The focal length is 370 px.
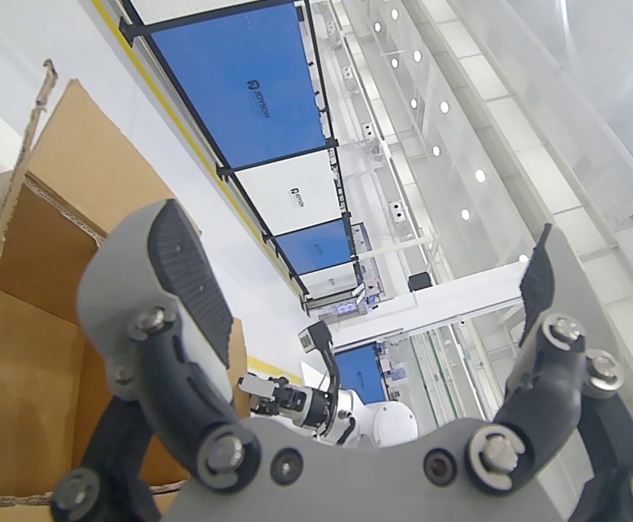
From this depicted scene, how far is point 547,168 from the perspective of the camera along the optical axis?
5162 mm

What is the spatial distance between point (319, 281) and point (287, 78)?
3790mm

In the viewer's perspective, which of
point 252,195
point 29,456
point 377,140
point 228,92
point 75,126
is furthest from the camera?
point 377,140

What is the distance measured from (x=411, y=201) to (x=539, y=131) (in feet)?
9.478

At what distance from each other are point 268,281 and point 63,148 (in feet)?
13.195

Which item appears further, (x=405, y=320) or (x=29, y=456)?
(x=405, y=320)

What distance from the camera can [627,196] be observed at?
13.880 feet

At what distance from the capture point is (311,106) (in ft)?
9.654

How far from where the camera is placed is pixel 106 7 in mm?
1995

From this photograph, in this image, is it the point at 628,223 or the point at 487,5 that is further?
the point at 487,5

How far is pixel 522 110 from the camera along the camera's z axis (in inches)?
216.68

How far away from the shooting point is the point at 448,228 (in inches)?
296.61

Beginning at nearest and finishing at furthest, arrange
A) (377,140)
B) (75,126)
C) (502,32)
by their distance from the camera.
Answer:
1. (75,126)
2. (502,32)
3. (377,140)

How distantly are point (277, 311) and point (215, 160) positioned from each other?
1938 millimetres

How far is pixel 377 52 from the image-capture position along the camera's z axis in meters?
7.854

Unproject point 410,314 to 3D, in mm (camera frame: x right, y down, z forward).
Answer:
(1642, 931, 6365)

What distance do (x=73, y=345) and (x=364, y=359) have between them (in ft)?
21.720

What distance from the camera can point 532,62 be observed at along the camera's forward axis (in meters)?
4.921

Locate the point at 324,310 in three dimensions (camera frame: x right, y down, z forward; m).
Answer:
(0.160, 0.874, 6.703)

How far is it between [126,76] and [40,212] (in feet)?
7.271

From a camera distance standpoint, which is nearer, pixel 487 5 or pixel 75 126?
pixel 75 126

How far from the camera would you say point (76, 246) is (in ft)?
1.349

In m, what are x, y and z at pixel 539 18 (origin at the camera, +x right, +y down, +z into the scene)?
(3.235, -3.535, 4.490)
